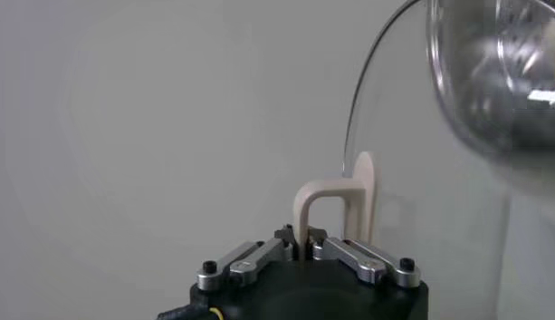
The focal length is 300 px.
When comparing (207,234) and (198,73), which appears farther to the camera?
(207,234)

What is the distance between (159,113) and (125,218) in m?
0.256

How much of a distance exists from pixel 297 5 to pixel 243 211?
391 millimetres

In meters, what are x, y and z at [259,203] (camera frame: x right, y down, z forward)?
(-0.036, 0.087, 0.599)

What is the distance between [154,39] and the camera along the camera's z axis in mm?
572

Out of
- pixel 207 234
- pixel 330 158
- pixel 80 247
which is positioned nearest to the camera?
pixel 330 158

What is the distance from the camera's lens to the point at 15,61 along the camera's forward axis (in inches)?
25.86

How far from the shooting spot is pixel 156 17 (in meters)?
0.564

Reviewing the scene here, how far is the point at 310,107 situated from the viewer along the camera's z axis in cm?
53.9

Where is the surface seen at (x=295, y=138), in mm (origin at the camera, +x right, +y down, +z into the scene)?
(34, -40, 556)

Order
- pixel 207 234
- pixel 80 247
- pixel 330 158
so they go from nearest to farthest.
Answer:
pixel 330 158 → pixel 207 234 → pixel 80 247

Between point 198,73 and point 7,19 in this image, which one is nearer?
point 198,73

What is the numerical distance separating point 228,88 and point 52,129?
0.434m

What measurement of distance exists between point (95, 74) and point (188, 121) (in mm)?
231

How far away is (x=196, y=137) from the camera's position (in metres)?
0.592

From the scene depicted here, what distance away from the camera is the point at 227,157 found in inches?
23.13

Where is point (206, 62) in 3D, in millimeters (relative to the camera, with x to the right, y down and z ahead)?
(-130, -179, 552)

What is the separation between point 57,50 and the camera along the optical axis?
631 millimetres

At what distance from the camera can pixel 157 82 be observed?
58.7cm

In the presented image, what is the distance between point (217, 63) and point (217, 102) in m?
0.071

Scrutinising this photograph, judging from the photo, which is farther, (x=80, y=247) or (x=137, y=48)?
(x=80, y=247)

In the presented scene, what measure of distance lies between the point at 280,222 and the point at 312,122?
211 mm

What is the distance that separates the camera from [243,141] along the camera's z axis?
57.3cm
